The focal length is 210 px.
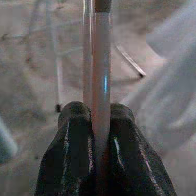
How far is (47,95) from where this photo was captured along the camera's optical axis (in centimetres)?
91.9

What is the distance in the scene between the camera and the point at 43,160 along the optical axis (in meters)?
0.06

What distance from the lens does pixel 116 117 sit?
7.4 centimetres

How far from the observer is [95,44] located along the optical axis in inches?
2.94

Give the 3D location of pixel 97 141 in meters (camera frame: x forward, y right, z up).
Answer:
(0.068, 0.000, -0.014)

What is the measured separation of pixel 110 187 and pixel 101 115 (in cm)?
2.2

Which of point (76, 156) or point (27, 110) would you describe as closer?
point (76, 156)

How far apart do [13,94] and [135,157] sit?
910 millimetres

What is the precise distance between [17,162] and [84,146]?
2.481 feet

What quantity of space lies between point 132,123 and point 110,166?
17mm

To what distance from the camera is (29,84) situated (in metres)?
0.94

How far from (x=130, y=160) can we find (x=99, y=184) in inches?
0.55

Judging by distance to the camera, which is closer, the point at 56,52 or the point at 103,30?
the point at 103,30

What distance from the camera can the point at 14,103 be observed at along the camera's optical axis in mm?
862

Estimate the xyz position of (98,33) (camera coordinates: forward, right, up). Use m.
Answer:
(0.074, 0.000, 0.023)

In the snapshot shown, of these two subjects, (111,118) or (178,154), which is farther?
(178,154)

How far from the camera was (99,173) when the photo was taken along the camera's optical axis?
6.6cm

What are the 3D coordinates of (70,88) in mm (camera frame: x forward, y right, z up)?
(969, -129, 42)

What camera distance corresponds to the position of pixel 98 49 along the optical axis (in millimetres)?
74

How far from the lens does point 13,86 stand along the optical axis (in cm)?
91.7
